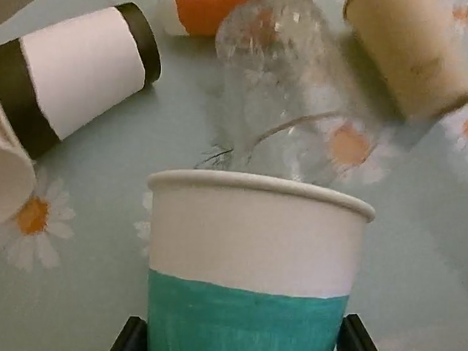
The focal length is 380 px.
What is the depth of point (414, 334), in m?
0.193
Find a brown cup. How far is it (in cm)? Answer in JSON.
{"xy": [400, 22], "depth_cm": 18.3}
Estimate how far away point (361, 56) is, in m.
0.237
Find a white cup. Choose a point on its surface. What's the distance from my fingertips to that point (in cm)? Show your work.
Where the fingertips would meet: pixel (245, 328), depth ≈ 13.1 cm
White cup: pixel (252, 257), depth ≈ 8.9 cm
Ahead = object depth - fingertip depth = 8.9 - 13.1 = -4.2 cm
Right of the fingertips ≈ 0.2 cm
Down from the fingertips ≈ -2.8 cm
Total distance = sqrt(ahead^2 + right^2 + down^2) = sqrt((-4.2)^2 + 0.2^2 + (-2.8)^2) = 5.1 cm
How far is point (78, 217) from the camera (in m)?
0.200
